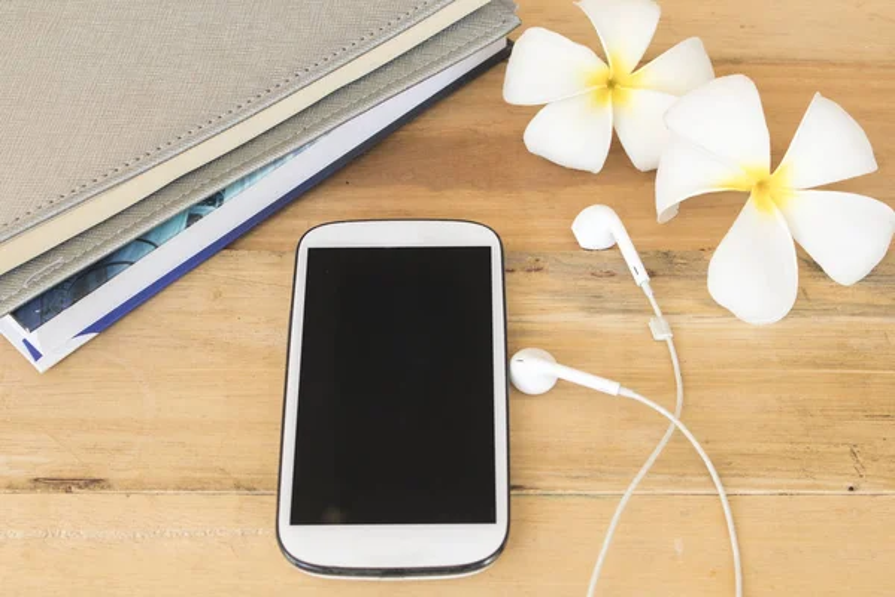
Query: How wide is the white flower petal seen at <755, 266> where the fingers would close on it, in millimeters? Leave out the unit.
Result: 29
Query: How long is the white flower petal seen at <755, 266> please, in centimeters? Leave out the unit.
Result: 4.2
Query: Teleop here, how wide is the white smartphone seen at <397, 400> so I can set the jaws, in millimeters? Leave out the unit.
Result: 72
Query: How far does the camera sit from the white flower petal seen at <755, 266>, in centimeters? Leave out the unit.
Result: 39.8
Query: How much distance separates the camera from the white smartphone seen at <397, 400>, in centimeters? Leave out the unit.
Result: 39.5
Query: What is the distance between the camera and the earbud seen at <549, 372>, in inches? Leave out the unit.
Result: 15.6
